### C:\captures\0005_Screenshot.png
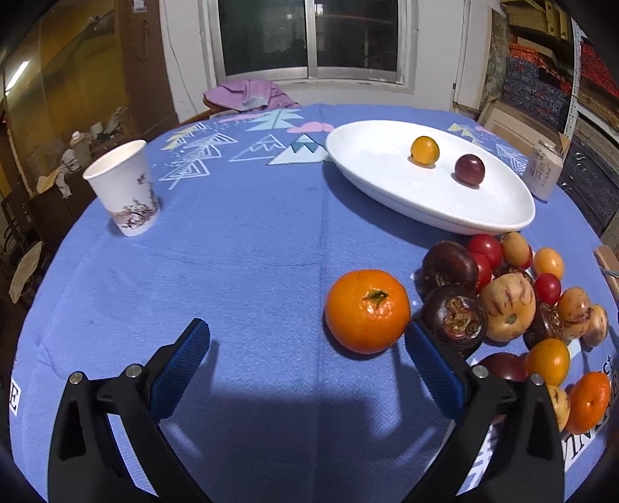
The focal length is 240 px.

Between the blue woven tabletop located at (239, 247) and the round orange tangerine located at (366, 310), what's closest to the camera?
The round orange tangerine

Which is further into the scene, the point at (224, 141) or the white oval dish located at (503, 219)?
The point at (224, 141)

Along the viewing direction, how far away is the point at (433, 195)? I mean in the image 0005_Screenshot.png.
Roughly 21.2 cm

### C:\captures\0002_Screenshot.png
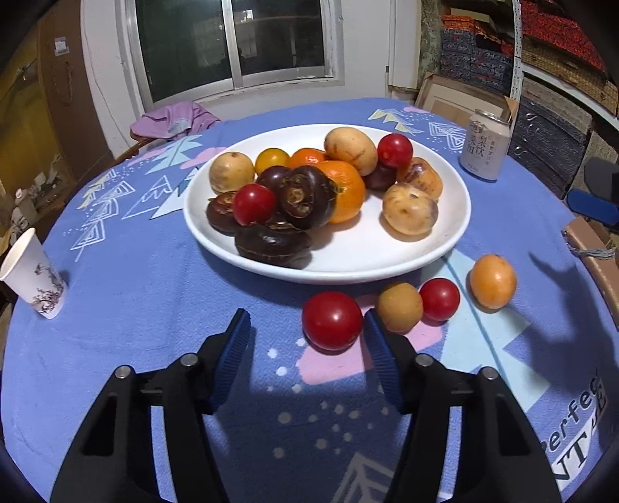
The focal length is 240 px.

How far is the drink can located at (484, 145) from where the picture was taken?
Roughly 21.5 cm

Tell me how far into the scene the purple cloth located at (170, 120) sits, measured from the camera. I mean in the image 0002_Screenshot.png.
Roughly 75.8 cm

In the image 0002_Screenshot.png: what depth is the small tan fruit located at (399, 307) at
Roughly 11.8 cm

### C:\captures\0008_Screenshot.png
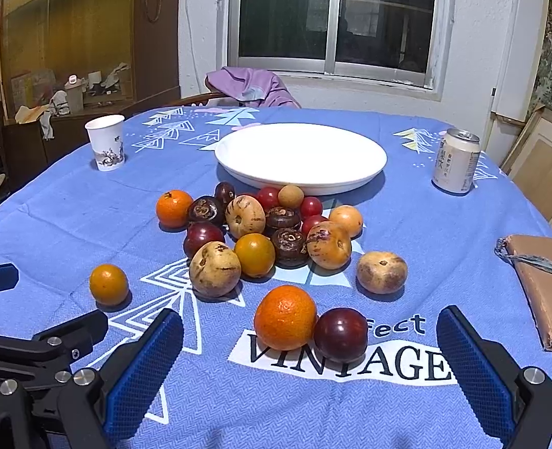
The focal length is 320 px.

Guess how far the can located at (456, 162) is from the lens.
Roughly 39.5 cm

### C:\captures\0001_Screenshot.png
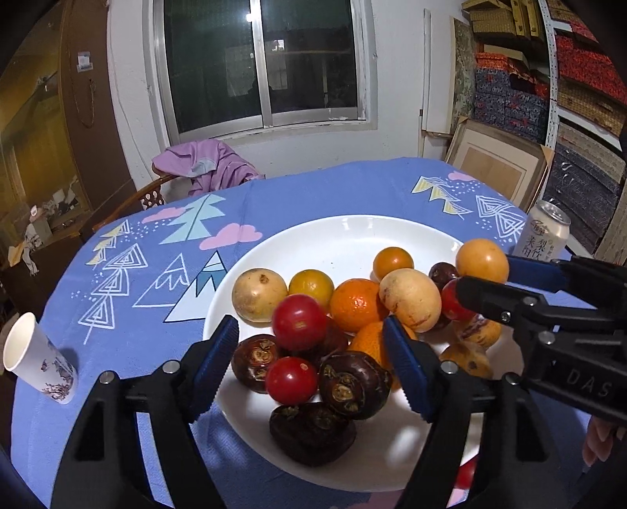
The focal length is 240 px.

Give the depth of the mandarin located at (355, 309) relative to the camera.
Roughly 15.9 cm

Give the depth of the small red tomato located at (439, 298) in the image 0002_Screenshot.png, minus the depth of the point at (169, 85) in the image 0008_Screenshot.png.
-136.0 cm

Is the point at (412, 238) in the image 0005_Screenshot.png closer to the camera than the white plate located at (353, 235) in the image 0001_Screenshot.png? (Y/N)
Y

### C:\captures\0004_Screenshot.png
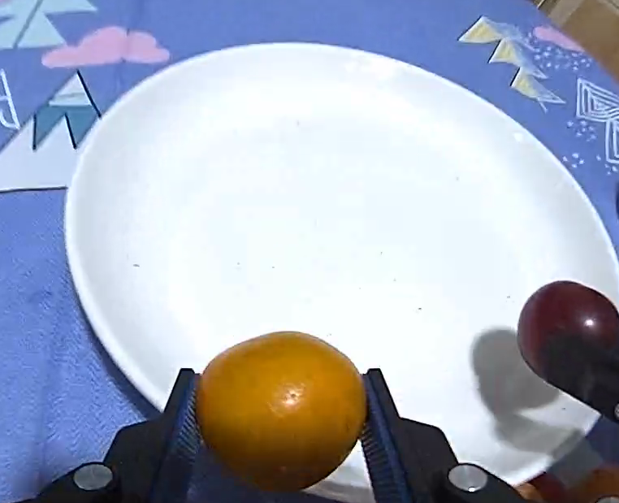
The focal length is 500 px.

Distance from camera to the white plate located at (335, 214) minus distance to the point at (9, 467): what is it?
Roughly 9.9 cm

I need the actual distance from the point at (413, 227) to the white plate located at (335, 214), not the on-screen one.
Roughly 4.0 cm

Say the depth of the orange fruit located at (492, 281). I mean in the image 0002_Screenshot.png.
Roughly 11.9 cm

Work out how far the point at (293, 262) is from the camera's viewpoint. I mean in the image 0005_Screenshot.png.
Roughly 17.0 cm

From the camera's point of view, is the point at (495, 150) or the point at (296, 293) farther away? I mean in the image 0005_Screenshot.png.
The point at (495, 150)

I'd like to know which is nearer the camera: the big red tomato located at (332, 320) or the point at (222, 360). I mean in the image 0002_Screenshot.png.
The point at (222, 360)

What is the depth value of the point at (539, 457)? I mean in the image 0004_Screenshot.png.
Roughly 14.7 cm

